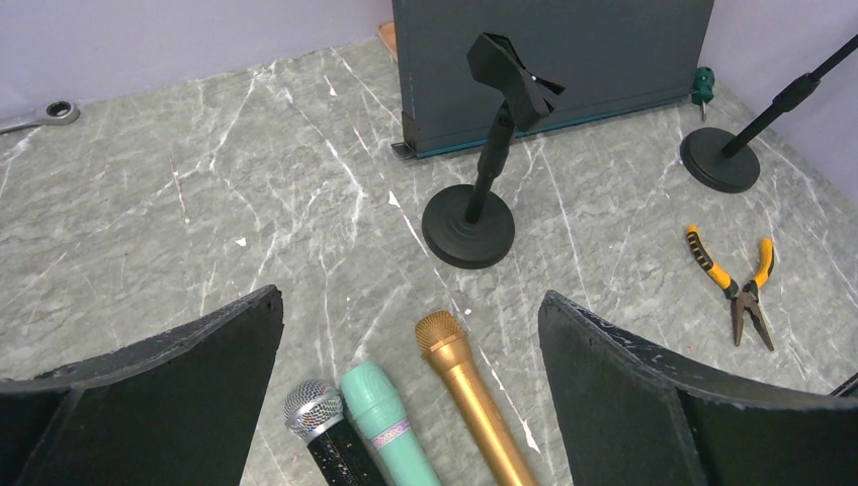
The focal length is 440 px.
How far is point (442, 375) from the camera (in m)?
0.405
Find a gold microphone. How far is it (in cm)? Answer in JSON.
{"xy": [442, 336], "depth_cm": 40.7}
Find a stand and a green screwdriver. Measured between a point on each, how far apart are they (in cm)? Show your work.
Stand: at (468, 223), depth ≈ 50.1 cm
Green screwdriver: at (704, 76), depth ≈ 66.9 cm
Offset in the image plane ≈ 44.9 cm
Depth offset = 66.9 - 50.1 = 16.8 cm
Distance = √(offset in the image plane² + depth offset²) = √(44.9² + 16.8²) = 47.9 cm
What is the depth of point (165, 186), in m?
0.501
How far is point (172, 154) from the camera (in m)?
0.524
